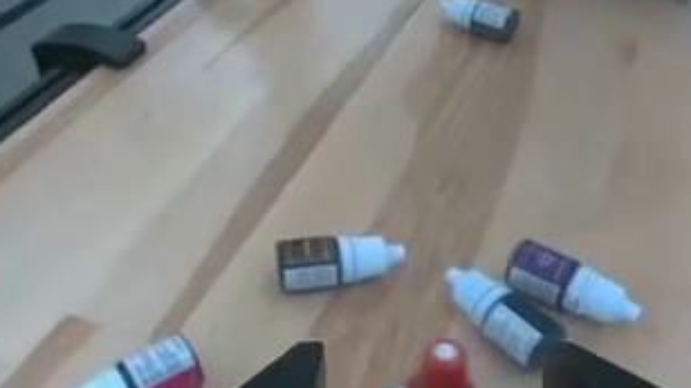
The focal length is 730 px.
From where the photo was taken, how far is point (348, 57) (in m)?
0.416

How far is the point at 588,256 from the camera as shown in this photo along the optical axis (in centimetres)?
29.0

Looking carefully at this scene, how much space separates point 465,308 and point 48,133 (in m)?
0.224

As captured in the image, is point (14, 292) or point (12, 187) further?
point (12, 187)

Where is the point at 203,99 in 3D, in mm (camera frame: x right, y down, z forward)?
(-73, -48, 383)

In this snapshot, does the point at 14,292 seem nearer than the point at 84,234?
Yes

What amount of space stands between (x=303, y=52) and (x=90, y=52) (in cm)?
11.7

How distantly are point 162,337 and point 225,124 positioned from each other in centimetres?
13.5

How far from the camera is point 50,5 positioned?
7.629 ft

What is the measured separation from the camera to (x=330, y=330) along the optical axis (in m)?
0.262

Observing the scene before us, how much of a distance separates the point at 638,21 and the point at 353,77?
18.7cm

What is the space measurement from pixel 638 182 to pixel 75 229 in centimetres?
24.7

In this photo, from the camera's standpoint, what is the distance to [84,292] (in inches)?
10.96

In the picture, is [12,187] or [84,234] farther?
[12,187]

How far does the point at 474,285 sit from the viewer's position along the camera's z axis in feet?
0.848

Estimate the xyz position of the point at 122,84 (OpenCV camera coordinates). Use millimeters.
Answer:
(-118, -58, 395)

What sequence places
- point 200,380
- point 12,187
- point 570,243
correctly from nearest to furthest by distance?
1. point 200,380
2. point 570,243
3. point 12,187

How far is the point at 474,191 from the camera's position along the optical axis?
0.323 meters

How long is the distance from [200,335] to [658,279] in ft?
0.579

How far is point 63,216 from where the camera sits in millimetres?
312

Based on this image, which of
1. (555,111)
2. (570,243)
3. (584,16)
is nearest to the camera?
(570,243)

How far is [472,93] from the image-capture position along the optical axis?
15.19 inches

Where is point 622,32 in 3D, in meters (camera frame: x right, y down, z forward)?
(0.166, -0.096, 0.438)
